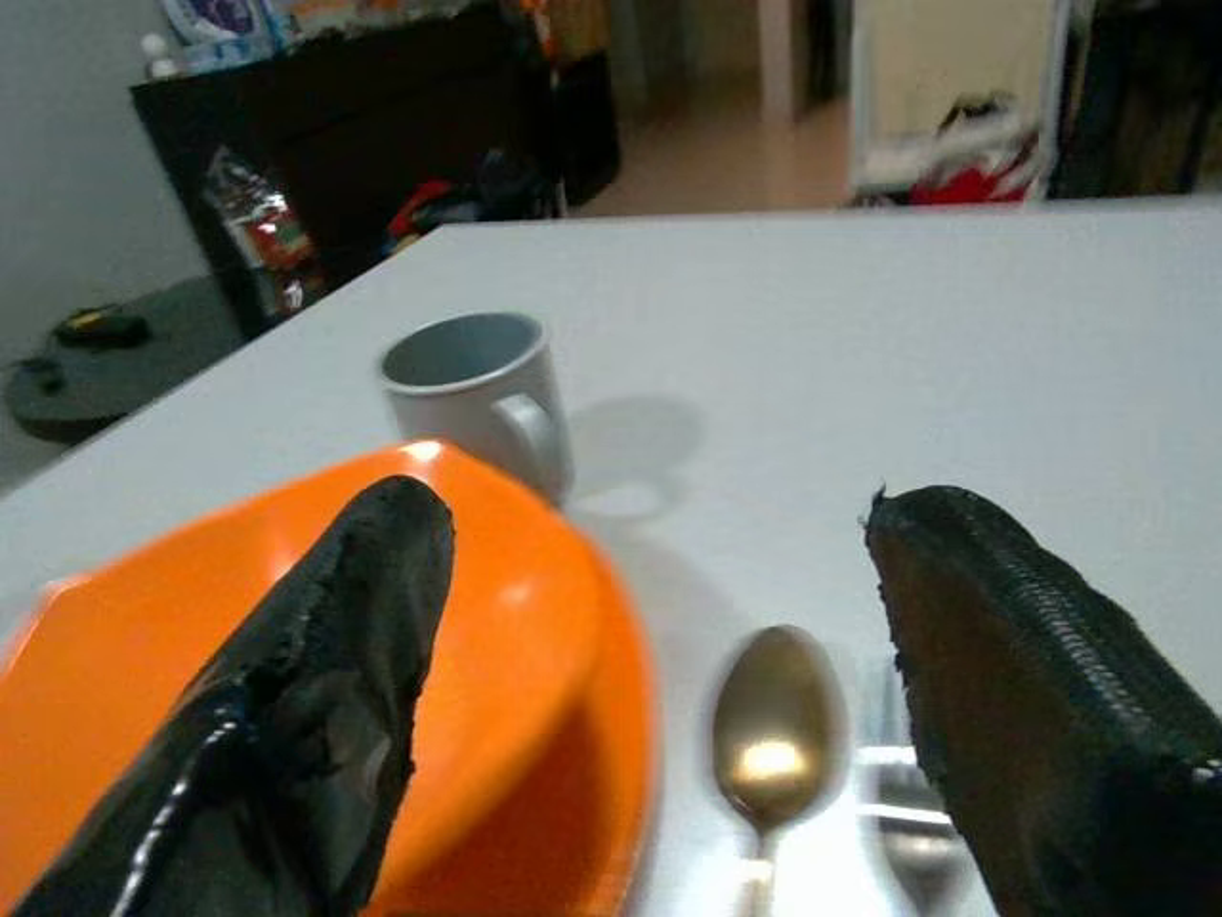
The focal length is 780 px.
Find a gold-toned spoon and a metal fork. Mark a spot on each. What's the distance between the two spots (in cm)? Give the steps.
Gold-toned spoon: at (778, 721), depth: about 25.4 cm
Metal fork: at (923, 845), depth: about 22.2 cm
Difference across the image: about 4.3 cm
Depth difference = 25.4 - 22.2 = 3.2 cm
Total distance = sqrt(difference across the image^2 + depth difference^2) = sqrt(4.3^2 + 3.2^2) = 5.4 cm
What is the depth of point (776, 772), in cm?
24.2
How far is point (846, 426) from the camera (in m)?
0.413
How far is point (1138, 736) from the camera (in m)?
0.059
